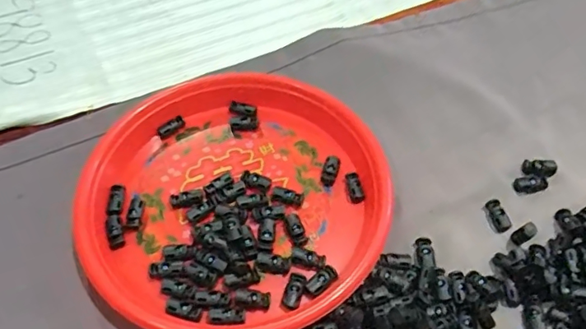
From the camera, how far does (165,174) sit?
1.496 feet

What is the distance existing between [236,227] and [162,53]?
256mm

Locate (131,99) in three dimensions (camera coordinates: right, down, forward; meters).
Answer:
(-0.165, -0.066, 0.511)

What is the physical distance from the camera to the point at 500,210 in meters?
0.427

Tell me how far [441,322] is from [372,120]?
0.676 feet

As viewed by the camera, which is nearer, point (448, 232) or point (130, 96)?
point (448, 232)

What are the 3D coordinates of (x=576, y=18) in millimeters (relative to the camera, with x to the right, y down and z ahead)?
(334, -172, 590)

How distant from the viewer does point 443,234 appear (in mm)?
420

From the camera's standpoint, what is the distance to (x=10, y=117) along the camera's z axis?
0.502 metres

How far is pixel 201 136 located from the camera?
48.5 cm

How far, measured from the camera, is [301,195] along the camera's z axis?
437 mm

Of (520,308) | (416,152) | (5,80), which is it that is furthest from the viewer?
(5,80)

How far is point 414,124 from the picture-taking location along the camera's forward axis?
1.612 ft

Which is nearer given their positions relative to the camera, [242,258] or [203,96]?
[242,258]

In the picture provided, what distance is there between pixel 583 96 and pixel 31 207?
1.795ft

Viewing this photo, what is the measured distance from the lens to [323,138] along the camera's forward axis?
478 mm

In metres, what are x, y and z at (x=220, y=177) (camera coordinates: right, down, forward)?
(-0.065, 0.011, 0.449)

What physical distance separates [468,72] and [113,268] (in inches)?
15.62

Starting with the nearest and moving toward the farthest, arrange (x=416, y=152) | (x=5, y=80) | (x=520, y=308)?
1. (x=520, y=308)
2. (x=416, y=152)
3. (x=5, y=80)

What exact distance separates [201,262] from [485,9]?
452mm

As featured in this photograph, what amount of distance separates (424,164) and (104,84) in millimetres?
340

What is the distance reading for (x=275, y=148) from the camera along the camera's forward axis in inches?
18.70

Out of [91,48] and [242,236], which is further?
[91,48]
